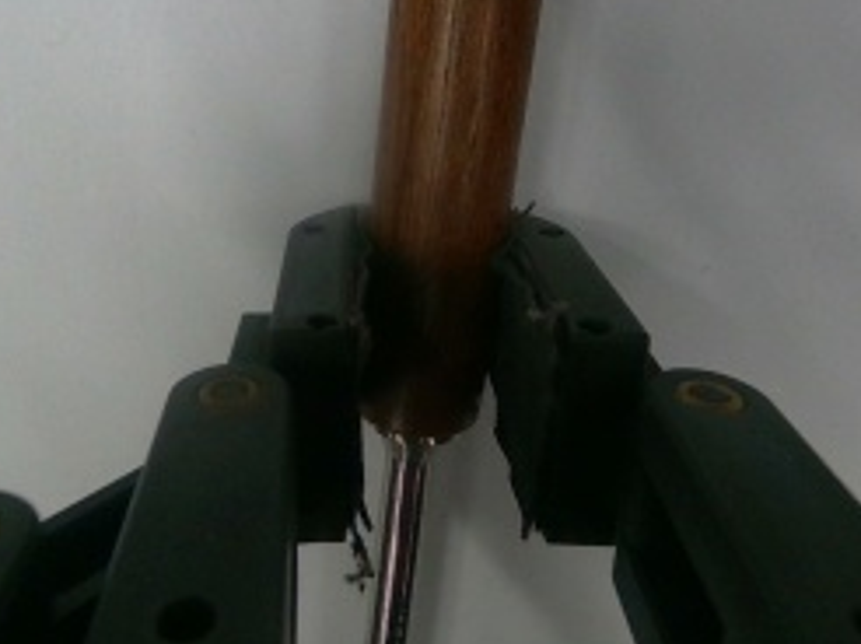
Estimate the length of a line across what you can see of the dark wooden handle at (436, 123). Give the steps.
Real size ≈ 1.5 cm
Endpoints: (381, 118), (520, 133)
Size in pixels = √((520 - 381)² + (133 - 118)²) = 140 px
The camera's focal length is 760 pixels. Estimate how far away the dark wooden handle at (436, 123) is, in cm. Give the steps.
Depth = focal length · real size / size in pixels = 760 · 1.5 / 140 = 8.1 cm
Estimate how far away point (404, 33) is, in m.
0.08
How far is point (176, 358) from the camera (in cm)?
11.3
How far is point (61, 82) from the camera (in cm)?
10.2
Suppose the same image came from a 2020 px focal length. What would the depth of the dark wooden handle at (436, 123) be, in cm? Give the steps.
Depth = focal length · real size / size in pixels = 2020 · 1.5 / 140 = 21.6 cm
